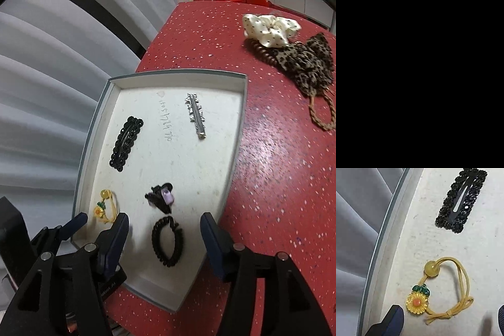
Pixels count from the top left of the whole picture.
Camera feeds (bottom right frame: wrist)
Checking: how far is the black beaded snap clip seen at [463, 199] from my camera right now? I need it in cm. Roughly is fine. Maybe 16 cm.
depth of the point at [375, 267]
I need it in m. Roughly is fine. Somewhere near 0.14 m.
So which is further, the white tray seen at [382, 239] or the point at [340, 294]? The point at [340, 294] is the farther one.
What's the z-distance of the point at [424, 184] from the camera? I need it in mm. 190 mm.
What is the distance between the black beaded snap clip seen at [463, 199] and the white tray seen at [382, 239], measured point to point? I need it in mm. I'd say 88 mm.
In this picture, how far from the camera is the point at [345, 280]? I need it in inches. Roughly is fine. It's roughly 15 in from the lens.
